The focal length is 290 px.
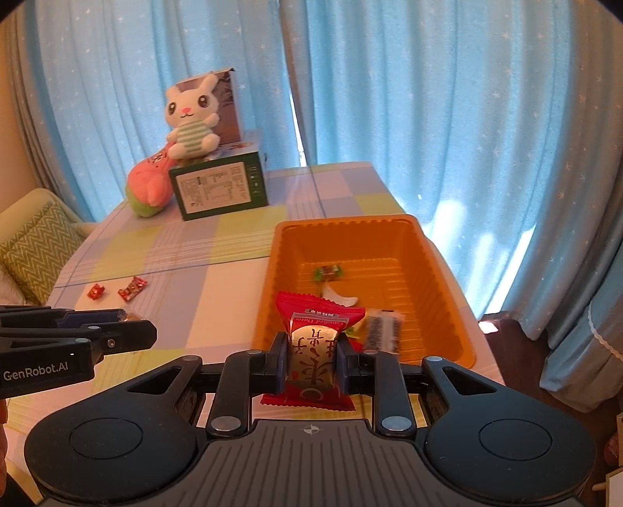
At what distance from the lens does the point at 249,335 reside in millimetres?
373

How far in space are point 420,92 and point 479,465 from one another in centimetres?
86.1

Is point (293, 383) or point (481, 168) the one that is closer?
point (293, 383)

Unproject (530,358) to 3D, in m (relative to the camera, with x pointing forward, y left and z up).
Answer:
(1.020, -1.019, -0.403)

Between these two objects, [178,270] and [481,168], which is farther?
[481,168]

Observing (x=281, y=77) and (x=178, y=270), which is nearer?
(x=178, y=270)

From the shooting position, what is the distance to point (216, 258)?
50.8 centimetres

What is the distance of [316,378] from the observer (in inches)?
4.98

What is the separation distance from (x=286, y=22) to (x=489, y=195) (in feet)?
2.597

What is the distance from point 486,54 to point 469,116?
0.211m

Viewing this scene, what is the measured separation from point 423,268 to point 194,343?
32.1 centimetres

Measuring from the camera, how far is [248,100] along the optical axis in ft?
2.455

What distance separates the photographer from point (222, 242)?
0.544m

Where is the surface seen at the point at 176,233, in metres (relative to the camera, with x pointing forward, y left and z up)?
(0.592, 0.291, 0.082)

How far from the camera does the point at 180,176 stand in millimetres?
565

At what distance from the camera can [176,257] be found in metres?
0.520

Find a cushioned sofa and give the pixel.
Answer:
[35, 242]

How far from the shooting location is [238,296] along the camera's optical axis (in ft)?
1.410
